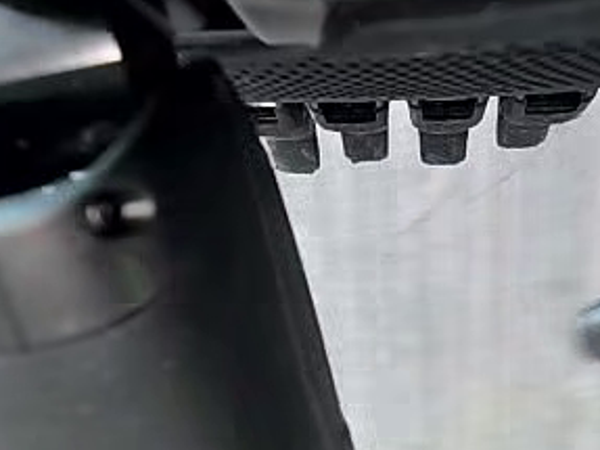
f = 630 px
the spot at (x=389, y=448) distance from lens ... 821 mm.
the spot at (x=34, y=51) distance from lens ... 56 mm.
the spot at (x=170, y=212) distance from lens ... 55 mm.
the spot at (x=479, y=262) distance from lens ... 677 mm.
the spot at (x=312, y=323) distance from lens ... 78 mm.
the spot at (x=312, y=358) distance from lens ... 73 mm.
